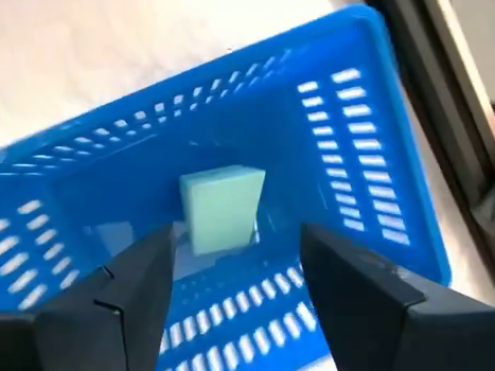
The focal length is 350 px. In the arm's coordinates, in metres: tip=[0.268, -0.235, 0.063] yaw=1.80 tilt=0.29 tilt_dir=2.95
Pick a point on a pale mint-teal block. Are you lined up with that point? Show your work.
Pale mint-teal block: at (221, 191)
Going straight down, the gripper lands at: (225, 214)
Offset right in the picture ≈ -0.003 m
Offset up in the picture ≈ 0.011 m
Picture right, in the arm's axes = (cos(yaw), sin(yaw)) = (cos(1.80), sin(1.80)) = (-0.227, 0.974)
Picture up, in the arm's axes = (-sin(yaw), cos(yaw)) = (-0.974, -0.227)
Move = offset right × picture right + offset up × picture up = -0.003 × (-0.227, 0.974) + 0.011 × (-0.974, -0.227) = (-0.010, -0.005) m
New position = tip + move = (0.268, -0.235) + (-0.010, -0.005) = (0.258, -0.240) m
Distance to move = √((-0.010)² + (-0.005)²) = 0.011 m
Lined up (within 0.02 m)? 0.011 < 0.02, so yes
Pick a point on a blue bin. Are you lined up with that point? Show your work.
Blue bin: at (289, 109)
Going straight down, the gripper lands at: (225, 214)
Offset right in the picture ≈ 0.035 m
Offset up in the picture ≈ 0.049 m
Picture right, in the arm's axes = (cos(yaw), sin(yaw)) = (cos(1.80), sin(1.80)) = (-0.227, 0.974)
Picture up, in the arm's axes = (-sin(yaw), cos(yaw)) = (-0.974, -0.227)
Move = offset right × picture right + offset up × picture up = 0.035 × (-0.227, 0.974) + 0.049 × (-0.974, -0.227) = (-0.056, 0.023) m
New position = tip + move = (0.268, -0.235) + (-0.056, 0.023) = (0.212, -0.212) m
Distance to move = √((-0.056)² + 0.023²) = 0.061 m
Lined up (within 0.02 m)? 0.061 ≥ 0.02, so no
